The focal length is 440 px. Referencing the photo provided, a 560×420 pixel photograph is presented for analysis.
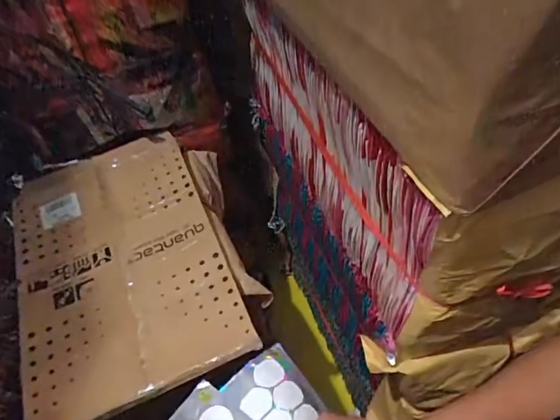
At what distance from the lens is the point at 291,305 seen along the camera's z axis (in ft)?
4.891

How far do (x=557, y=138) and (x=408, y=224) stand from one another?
192mm

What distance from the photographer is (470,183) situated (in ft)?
1.128

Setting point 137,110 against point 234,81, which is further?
point 234,81

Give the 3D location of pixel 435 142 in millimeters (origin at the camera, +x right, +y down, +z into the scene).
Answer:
(120, -51, 338)

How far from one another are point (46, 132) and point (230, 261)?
1.570ft

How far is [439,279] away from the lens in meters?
0.465

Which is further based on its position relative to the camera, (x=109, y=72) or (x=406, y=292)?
(x=109, y=72)

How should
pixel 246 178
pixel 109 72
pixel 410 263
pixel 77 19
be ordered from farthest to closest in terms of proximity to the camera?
pixel 246 178
pixel 109 72
pixel 77 19
pixel 410 263

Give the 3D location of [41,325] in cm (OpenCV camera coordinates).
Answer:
(-37.2, 18.3, 70.7)

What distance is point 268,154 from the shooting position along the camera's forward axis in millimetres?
1173

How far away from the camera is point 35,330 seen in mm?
702

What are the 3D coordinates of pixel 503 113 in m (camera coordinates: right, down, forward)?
(0.149, -0.064, 0.290)

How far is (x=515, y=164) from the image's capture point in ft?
1.069

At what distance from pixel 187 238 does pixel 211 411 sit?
0.946 ft

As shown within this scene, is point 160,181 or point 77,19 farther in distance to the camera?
point 160,181

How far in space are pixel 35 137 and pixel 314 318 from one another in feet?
3.191

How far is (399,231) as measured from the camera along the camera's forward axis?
518 mm

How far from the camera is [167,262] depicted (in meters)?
0.742

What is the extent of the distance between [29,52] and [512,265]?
80.8 centimetres

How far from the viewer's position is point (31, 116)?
2.919ft

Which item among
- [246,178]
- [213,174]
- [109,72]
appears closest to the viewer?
[109,72]

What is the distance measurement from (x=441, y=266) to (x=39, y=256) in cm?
68.2
